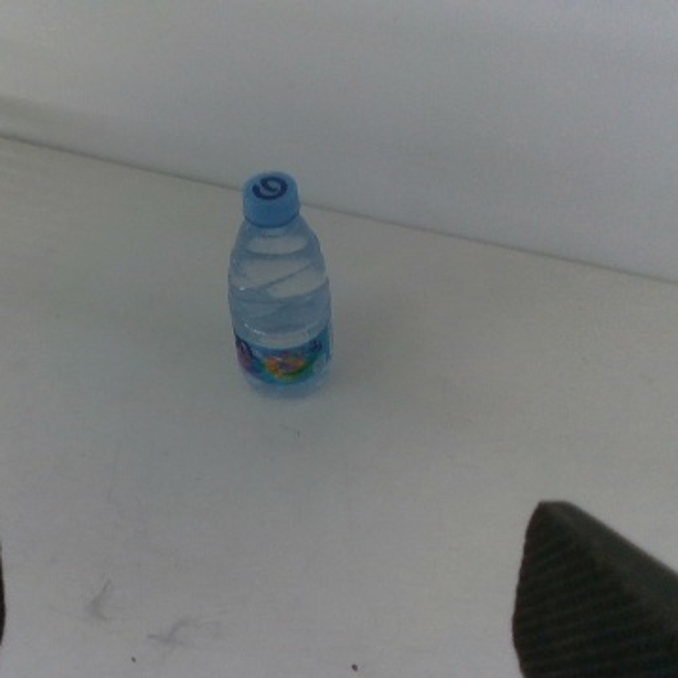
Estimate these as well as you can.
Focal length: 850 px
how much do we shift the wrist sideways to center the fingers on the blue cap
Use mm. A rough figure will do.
right by 23
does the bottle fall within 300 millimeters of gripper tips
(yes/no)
no
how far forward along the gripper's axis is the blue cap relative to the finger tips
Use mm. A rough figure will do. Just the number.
366
